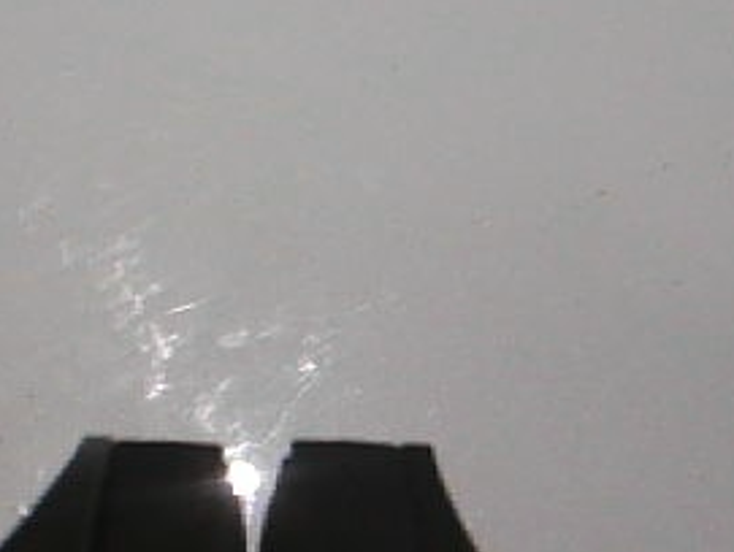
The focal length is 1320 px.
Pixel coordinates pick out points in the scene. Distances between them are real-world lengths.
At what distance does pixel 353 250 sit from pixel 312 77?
86 millimetres

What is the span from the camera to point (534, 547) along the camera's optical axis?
374 millimetres

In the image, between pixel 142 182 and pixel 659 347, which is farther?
pixel 142 182

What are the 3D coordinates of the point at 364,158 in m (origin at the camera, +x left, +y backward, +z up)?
(0.001, -0.470, 0.042)

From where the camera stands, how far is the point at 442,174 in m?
0.462

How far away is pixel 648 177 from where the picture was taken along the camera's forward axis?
45.6cm

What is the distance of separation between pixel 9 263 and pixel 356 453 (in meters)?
0.355

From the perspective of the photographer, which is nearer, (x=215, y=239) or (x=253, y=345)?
(x=253, y=345)

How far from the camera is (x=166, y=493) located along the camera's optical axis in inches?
4.17

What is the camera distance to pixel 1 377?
417 millimetres

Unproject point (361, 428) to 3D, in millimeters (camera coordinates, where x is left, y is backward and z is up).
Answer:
(2, -400, -46)

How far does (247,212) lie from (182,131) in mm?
49

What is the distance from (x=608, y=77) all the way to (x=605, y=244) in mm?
79

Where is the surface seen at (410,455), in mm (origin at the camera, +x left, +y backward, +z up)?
(-4, -114, -15)

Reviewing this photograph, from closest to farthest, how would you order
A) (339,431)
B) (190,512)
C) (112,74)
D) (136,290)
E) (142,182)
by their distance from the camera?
1. (190,512)
2. (339,431)
3. (136,290)
4. (142,182)
5. (112,74)

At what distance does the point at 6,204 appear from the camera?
1.525 feet

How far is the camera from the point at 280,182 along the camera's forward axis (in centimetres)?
46.4

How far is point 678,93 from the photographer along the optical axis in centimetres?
48.1

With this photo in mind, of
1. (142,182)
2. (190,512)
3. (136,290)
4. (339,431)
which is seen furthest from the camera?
(142,182)

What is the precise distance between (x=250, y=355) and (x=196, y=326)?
0.073 feet

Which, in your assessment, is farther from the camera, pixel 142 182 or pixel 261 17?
pixel 261 17

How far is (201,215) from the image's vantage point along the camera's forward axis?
45.6 cm

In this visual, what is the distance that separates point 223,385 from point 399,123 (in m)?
0.125
